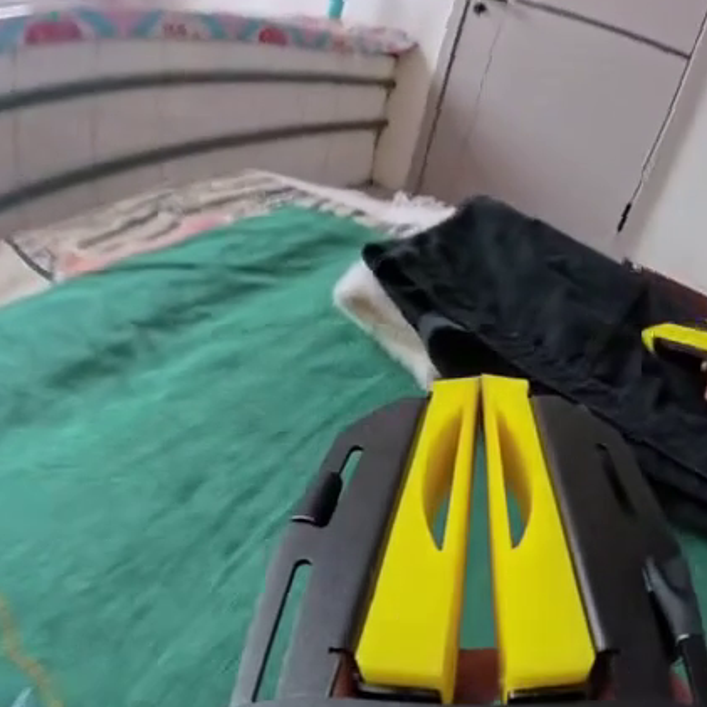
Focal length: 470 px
1. How much larger is the depth of the spot at (417, 170) than that of the spot at (140, 452)?
a. 1.32 meters
b. 0.86 meters
c. 2.02 meters
c
2. How much larger is the depth of the spot at (507, 10) than that of the spot at (654, 42)?
a. 0.30 meters
b. 0.62 meters
a
3. Work out how far the spot at (560, 74) is from the camera's viewpoint.
a. 1.78 meters
b. 3.51 meters
a
4. How far does the spot at (558, 135) lie from the point of view of this shot?
a. 1.10 meters
b. 3.34 meters
c. 5.83 meters
d. 1.91 meters
d
5. How far back from the lens is the spot at (575, 195)?
a. 2.00 meters
b. 3.51 meters
a
